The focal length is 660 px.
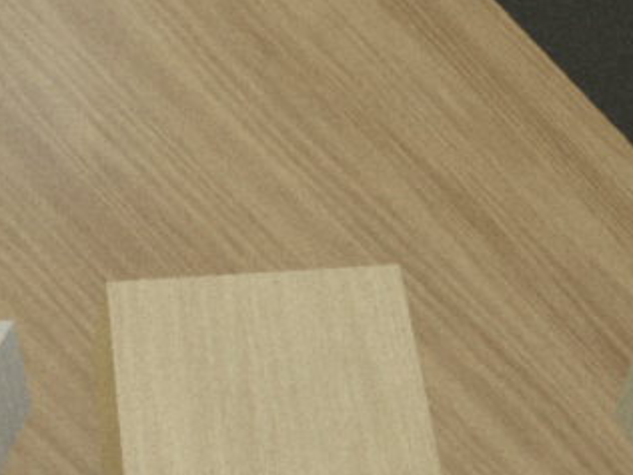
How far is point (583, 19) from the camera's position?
1.934 ft

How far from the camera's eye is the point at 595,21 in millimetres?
584

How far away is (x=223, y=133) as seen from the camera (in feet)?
0.63

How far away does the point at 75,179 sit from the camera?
0.560ft

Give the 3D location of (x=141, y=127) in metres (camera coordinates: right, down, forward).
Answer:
(-0.048, -0.030, 0.183)

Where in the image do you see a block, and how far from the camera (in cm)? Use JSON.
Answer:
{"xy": [263, 443], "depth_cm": 10.9}

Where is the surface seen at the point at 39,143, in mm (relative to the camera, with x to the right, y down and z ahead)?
(-72, -24, 171)

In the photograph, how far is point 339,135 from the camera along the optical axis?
0.674 feet

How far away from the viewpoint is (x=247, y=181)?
189 mm

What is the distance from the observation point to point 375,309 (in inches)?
4.95

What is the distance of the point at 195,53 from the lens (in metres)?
0.20
